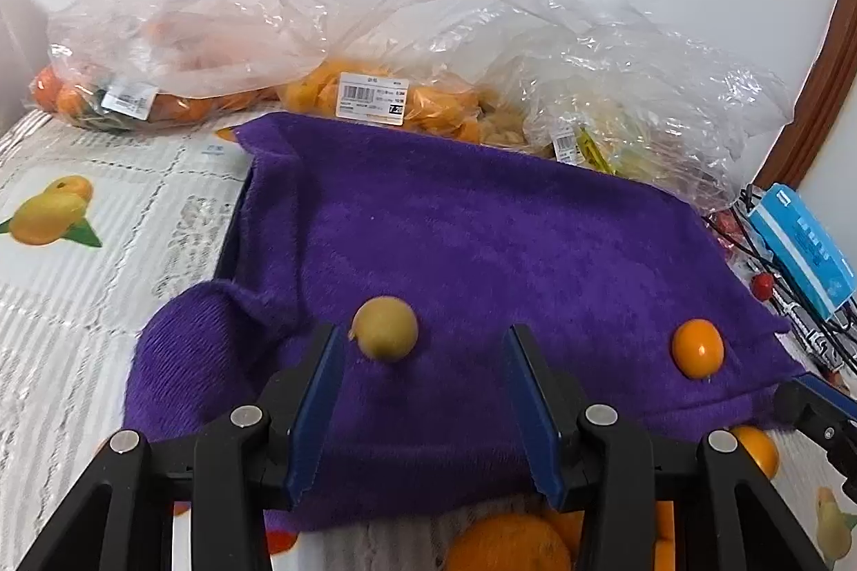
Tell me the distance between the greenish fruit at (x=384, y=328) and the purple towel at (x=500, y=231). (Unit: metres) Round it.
Approx. 0.13 metres.
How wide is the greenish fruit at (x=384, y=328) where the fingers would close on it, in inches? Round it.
Approx. 1 inch.
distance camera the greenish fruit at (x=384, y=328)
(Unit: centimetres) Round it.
Approx. 16 centimetres.
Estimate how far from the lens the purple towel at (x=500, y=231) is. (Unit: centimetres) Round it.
Approx. 27 centimetres.
